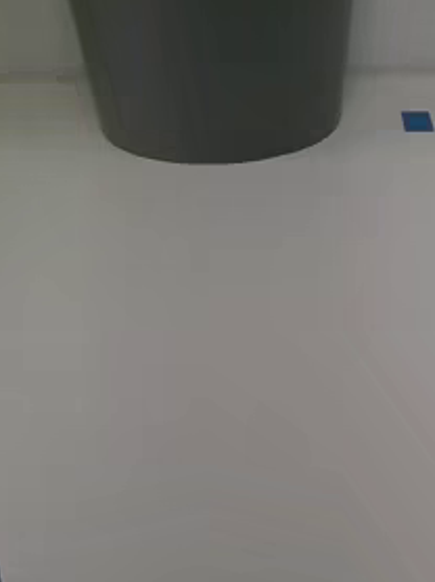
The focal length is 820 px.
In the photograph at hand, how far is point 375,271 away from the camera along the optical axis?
37.0cm

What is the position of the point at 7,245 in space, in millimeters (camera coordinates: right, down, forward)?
(-101, -21, 413)

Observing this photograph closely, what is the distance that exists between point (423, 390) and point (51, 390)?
13.8 cm

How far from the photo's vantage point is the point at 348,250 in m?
0.388

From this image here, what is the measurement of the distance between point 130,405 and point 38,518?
5.8cm

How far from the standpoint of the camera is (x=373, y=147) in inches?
19.64

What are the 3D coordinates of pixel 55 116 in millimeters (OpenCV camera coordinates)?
(-108, -118, 576)

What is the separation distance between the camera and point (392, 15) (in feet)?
1.982

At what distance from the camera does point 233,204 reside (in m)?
0.439

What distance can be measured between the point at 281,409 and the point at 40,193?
0.760 feet

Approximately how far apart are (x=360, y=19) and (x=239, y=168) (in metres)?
0.204

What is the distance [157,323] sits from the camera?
344 mm

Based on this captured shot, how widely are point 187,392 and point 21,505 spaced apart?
0.072 metres

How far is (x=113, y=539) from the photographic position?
0.245 metres

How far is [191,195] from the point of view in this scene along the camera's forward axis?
452mm

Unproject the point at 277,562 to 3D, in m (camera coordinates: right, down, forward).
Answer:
(0.017, 0.078, 0.232)

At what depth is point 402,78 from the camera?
0.615 meters
